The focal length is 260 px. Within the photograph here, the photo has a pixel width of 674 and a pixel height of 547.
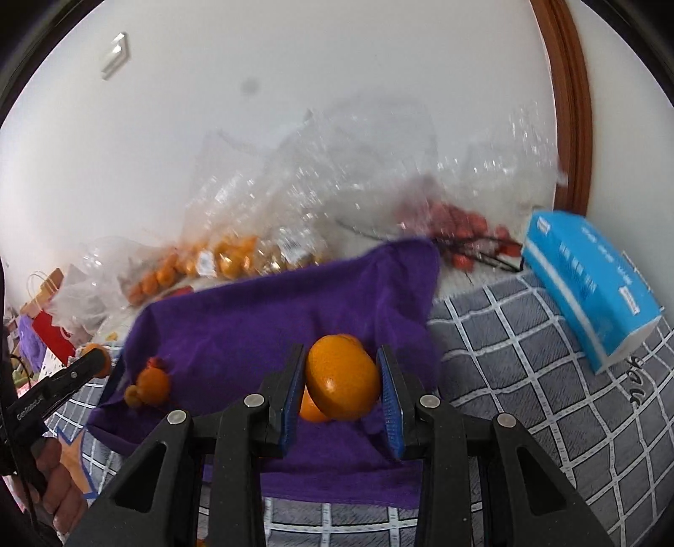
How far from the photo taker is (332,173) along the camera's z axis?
0.848 feet

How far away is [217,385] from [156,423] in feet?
0.282

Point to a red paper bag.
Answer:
(51,337)

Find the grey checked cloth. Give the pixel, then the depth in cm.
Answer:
(527, 379), 15.0 cm

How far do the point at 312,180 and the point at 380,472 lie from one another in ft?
0.921

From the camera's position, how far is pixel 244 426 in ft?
0.210

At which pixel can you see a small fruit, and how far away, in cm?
(133, 396), 18.8 cm

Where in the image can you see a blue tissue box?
[590, 282]

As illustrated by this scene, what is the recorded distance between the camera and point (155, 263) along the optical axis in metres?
0.381

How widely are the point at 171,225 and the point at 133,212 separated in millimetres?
115

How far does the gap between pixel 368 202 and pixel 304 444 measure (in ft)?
0.750

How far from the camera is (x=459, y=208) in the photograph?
0.306 meters

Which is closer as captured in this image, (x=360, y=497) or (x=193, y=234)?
(x=360, y=497)

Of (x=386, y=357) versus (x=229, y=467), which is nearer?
(x=229, y=467)

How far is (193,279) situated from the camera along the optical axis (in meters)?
0.397

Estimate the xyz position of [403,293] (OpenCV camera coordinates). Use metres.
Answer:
(0.054, 0.006, 0.225)

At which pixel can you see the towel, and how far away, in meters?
(253, 320), 0.274 meters

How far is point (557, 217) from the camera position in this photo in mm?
181

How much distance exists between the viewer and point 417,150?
0.210 metres

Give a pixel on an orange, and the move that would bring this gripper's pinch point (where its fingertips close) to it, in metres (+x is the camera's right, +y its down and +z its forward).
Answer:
(342, 383), offset (-0.001, 0.001, -0.034)

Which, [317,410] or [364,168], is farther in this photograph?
[364,168]

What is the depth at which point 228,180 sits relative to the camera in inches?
12.90

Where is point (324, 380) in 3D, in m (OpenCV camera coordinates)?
(-0.007, 0.037, 0.097)
